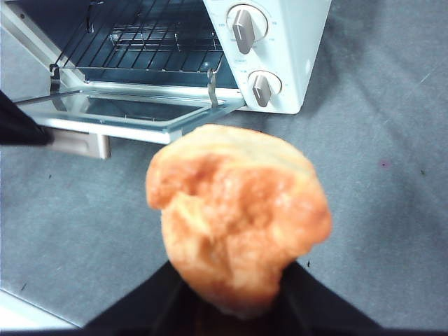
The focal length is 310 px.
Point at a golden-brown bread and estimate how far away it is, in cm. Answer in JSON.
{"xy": [234, 217], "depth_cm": 7.5}
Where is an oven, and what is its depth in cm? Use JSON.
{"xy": [294, 63], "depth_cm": 30.4}
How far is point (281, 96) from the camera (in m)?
0.342
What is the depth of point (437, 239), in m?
0.288
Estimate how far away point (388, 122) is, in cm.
35.5
